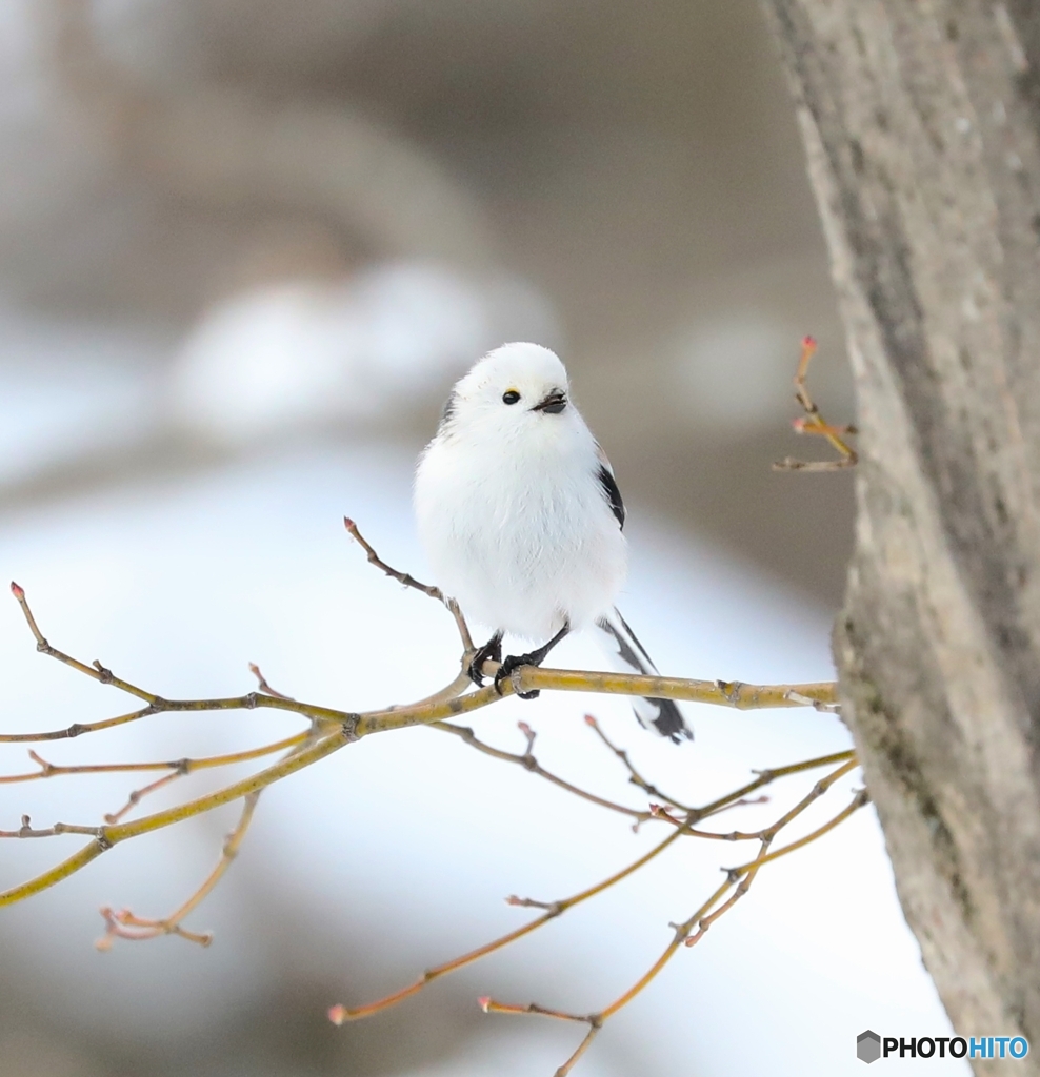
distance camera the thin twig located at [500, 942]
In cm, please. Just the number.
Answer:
35.8
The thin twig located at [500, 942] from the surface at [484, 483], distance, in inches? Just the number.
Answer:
5.3
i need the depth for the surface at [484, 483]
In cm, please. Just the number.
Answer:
44.8
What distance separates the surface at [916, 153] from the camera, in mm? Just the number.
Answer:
258
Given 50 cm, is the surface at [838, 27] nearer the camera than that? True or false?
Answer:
true
